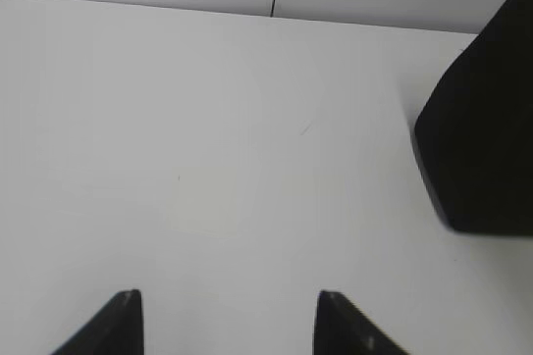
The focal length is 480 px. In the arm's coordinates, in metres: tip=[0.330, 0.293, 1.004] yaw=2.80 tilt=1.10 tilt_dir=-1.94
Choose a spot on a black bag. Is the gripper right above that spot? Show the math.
Black bag: at (472, 140)
Where the gripper would land: below the picture
Offset right in the picture: about 0.216 m
Offset up in the picture: about 0.253 m
Picture right, in the arm's axes = (cos(yaw), sin(yaw)) = (cos(2.80), sin(2.80)) = (-0.942, 0.335)
Picture up, in the arm's axes = (-sin(yaw), cos(yaw)) = (-0.335, -0.942)
Move = offset right * picture right + offset up * picture up = 0.216 * (-0.942, 0.335) + 0.253 * (-0.335, -0.942) = (-0.288, -0.166) m
Target = tip + move = (0.330, 0.293) + (-0.288, -0.166) = (0.042, 0.127) m
Distance to move = sqrt((-0.288)^2 + (-0.166)^2) = 0.332 m
Lined up (within 0.02 m)? 0.332 >= 0.02, so no
